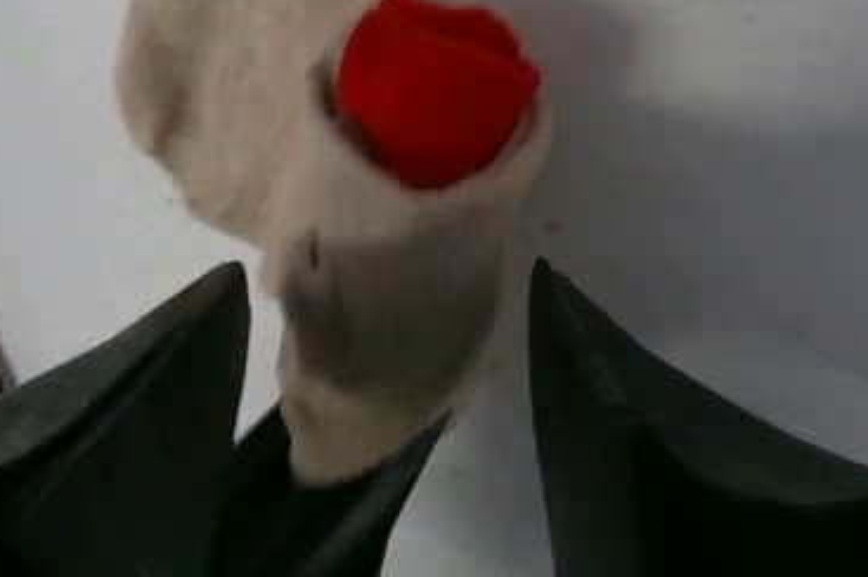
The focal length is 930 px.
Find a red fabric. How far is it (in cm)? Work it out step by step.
Location: (438, 86)
Edges: (364, 16), (501, 153)
Size in pixels = √((501 - 364)² + (153 - 16)²) = 194 px
Real size ≈ 2.9 cm
Depth = focal length · real size / size in pixels = 930 · 2.9 / 194 = 13.9 cm
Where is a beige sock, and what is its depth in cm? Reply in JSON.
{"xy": [386, 273], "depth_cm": 13.9}
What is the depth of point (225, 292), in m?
0.133
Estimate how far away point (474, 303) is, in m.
0.145
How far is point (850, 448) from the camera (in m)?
0.144
